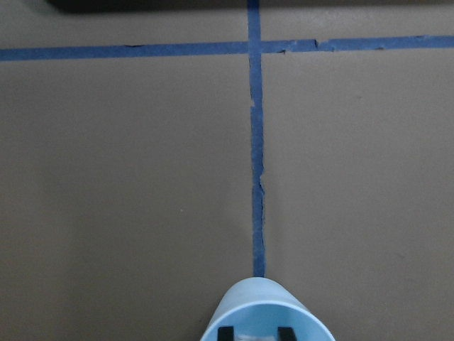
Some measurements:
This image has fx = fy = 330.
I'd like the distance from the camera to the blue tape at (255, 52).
0.257 m.
